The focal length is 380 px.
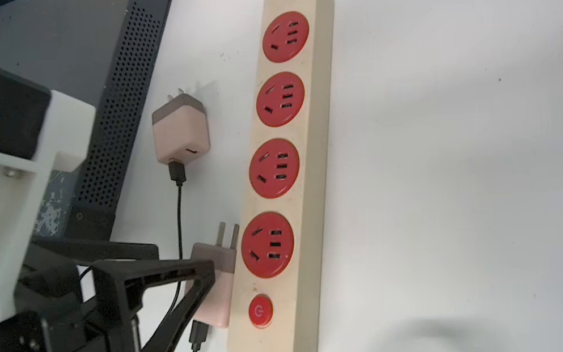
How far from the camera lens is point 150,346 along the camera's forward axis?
194 mm

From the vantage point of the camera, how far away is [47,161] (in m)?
0.16

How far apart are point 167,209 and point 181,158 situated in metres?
0.04

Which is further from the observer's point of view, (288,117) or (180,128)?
(180,128)

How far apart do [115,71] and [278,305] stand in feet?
0.85

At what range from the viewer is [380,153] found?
241mm

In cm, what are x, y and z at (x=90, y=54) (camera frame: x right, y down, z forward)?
(-18.6, -11.1, 37.1)

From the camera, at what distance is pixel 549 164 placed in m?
0.19

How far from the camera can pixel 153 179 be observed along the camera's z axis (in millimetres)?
346

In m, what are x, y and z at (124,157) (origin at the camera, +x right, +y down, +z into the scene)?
(-0.150, -0.017, 0.367)

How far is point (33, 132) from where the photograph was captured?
160 mm

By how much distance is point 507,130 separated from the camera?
0.21 meters

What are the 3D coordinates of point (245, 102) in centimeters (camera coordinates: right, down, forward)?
(-2.9, -5.6, 31.2)

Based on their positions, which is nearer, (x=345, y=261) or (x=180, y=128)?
(x=345, y=261)

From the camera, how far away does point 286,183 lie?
234mm

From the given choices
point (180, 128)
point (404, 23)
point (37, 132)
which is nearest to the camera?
point (37, 132)

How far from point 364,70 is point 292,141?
7.3 cm

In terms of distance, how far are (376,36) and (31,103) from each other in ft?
0.69

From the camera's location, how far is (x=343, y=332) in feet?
0.74

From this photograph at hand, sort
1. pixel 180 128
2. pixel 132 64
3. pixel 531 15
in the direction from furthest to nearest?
1. pixel 132 64
2. pixel 180 128
3. pixel 531 15

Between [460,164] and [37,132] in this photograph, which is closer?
[37,132]

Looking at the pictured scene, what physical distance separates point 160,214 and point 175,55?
0.492 feet

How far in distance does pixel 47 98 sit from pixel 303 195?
136 mm
